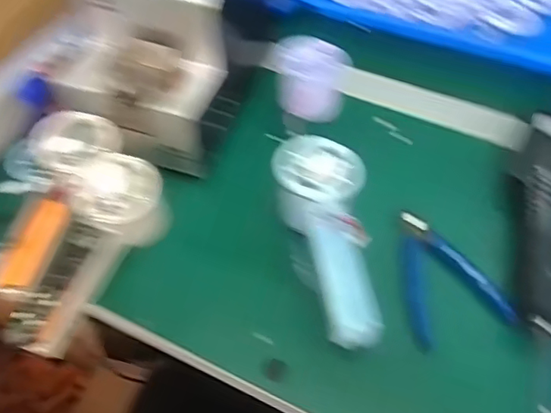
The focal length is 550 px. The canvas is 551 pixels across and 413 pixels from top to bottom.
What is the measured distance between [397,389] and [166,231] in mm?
218

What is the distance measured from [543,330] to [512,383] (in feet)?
0.140

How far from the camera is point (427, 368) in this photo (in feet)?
1.335

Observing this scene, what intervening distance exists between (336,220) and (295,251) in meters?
0.058

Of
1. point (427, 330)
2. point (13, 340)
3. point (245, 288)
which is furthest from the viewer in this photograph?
point (245, 288)

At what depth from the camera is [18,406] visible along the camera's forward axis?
1037 mm

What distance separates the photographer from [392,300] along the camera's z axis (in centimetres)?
43.2

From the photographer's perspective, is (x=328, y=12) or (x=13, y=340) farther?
(x=328, y=12)

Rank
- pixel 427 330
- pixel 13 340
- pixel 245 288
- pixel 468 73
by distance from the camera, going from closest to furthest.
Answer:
pixel 13 340, pixel 427 330, pixel 245 288, pixel 468 73

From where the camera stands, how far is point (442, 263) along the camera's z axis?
1.418 feet

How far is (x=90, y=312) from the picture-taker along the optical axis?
402 millimetres

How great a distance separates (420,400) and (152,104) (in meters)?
0.299

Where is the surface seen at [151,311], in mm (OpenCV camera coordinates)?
(-96, 81, 430)

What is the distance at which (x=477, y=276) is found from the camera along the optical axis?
42.1 centimetres

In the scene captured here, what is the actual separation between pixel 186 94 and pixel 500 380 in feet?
1.020

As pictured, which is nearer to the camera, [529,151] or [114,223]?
[114,223]

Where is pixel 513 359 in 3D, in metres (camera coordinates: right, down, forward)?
(0.164, 0.106, 0.384)

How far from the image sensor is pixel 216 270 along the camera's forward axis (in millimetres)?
461

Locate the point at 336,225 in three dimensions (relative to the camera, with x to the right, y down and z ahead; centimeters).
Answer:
(4.3, 1.3, 39.4)

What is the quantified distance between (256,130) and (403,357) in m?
0.233

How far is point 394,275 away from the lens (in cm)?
43.9

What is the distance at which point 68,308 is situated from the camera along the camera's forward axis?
1.285 ft
